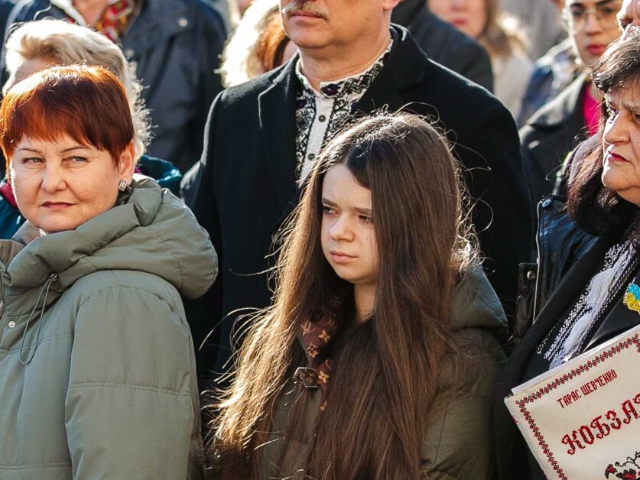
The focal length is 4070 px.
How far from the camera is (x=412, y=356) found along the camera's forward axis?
795 cm

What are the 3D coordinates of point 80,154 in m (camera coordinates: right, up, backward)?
(-0.50, 0.18, -8.48)

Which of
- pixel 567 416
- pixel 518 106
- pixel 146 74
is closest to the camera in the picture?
pixel 567 416

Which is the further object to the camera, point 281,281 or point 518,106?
point 518,106

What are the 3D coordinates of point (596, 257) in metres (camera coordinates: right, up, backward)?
(0.55, -0.03, -8.12)

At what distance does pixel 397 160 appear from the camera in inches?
320

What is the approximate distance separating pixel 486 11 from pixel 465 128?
760 cm

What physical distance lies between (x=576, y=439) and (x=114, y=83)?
1.54 metres

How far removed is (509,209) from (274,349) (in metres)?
1.50

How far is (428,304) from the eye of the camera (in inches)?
316

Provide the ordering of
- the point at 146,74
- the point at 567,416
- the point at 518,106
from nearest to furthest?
the point at 567,416
the point at 146,74
the point at 518,106

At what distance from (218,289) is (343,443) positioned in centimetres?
240

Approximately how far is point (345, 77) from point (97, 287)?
69.4 inches

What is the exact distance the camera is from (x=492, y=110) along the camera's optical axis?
972 centimetres

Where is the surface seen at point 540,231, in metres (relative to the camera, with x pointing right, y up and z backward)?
(0.47, 0.02, -8.58)

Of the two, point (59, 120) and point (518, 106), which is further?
point (518, 106)

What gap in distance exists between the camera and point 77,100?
27.8 feet

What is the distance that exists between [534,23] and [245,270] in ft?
35.5

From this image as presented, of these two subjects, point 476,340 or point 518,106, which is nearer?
point 476,340

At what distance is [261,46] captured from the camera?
12400 millimetres

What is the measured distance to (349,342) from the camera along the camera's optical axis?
814cm

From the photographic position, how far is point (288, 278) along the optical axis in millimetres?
8329

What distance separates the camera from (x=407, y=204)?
8092 millimetres
